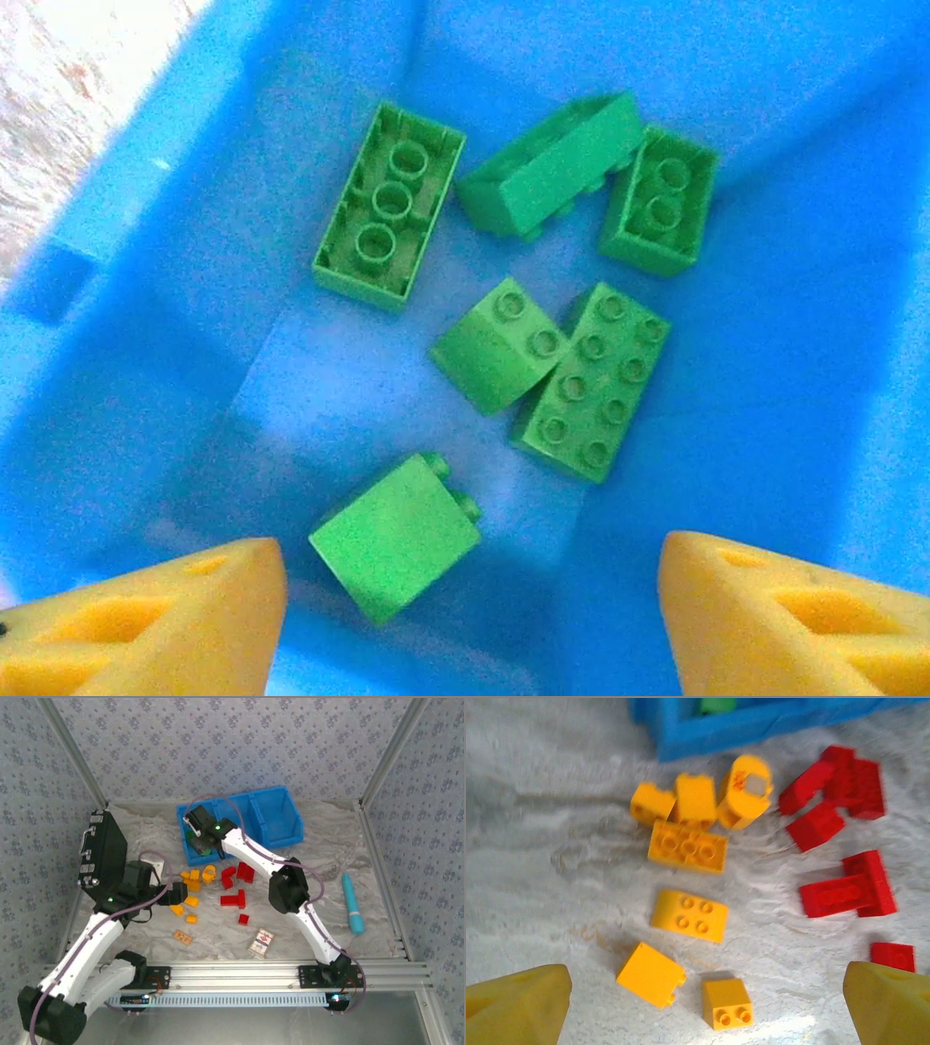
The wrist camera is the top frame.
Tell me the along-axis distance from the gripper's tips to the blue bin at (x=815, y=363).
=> 4.5 cm.
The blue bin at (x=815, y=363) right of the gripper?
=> yes
